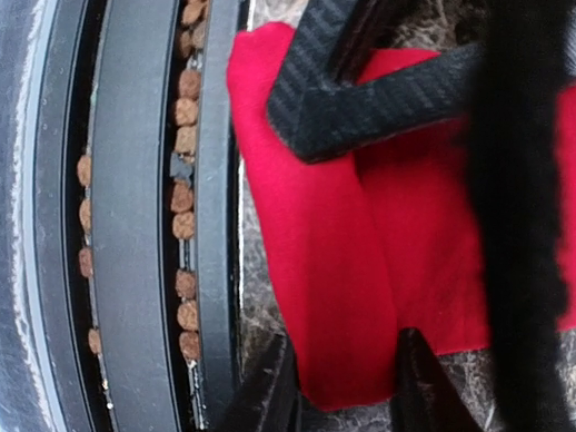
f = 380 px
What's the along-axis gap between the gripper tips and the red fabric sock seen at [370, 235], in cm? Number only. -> 1.6
